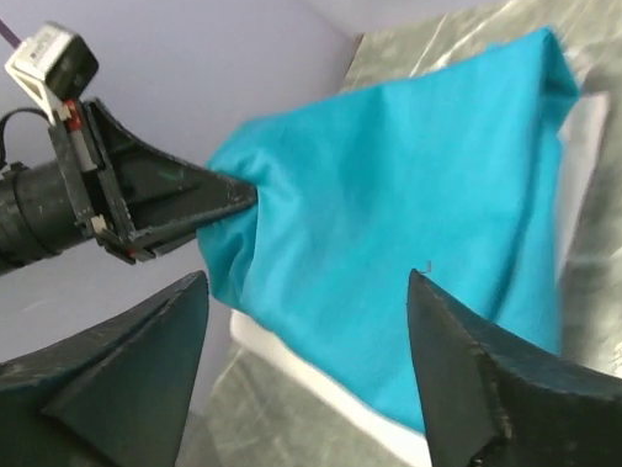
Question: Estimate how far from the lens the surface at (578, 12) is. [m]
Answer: It's roughly 0.259 metres from the lens.

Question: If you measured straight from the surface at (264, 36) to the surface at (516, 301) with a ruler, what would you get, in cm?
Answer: Roughly 37.6 centimetres in a straight line.

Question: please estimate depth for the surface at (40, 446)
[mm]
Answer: It's 65 millimetres away.

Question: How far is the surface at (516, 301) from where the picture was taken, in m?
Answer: Looks like 0.200 metres.

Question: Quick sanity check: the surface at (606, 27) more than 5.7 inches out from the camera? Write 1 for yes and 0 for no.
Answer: 1

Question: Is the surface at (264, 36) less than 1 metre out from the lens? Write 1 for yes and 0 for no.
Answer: 1

